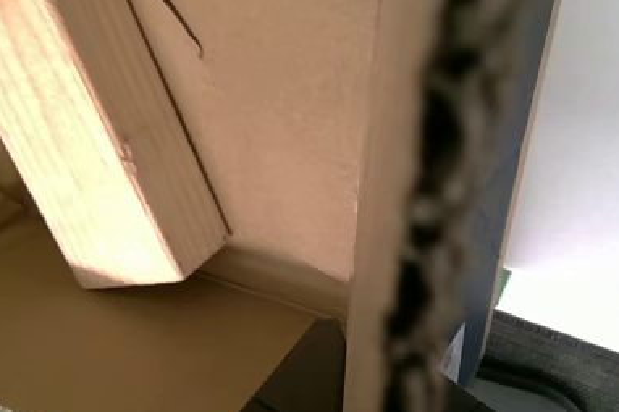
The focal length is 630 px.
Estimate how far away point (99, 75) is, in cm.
21.7
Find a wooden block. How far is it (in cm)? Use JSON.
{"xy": [44, 34], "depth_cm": 21.2}
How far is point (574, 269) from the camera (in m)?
0.21
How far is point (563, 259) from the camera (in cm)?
20.9
